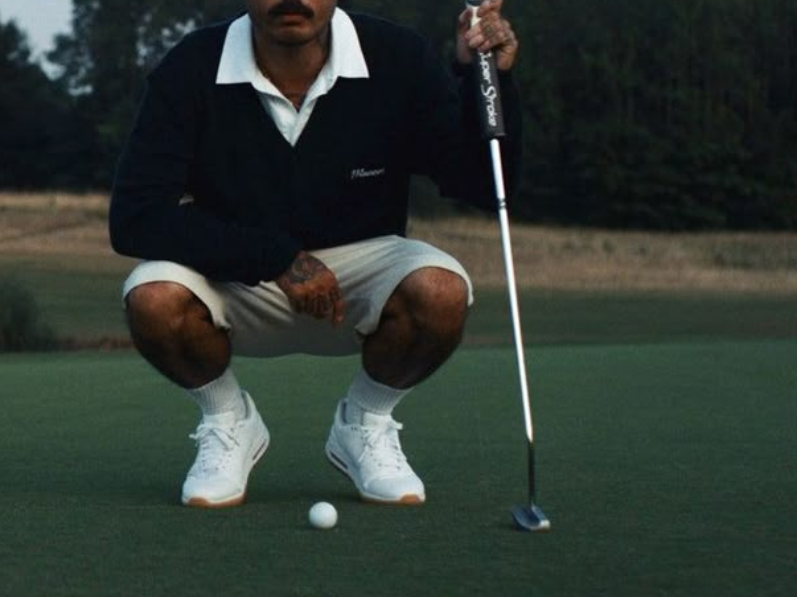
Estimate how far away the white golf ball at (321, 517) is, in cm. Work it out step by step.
Edges: (307, 515), (338, 515)
True size ~ 7.4 cm
Size in pixels = 338 - 307 = 31 px
Focal length ~ 1970 px
Depth = focal length * true size / size in pixels = 1970 * 7.4 / 31 = 470.3 cm
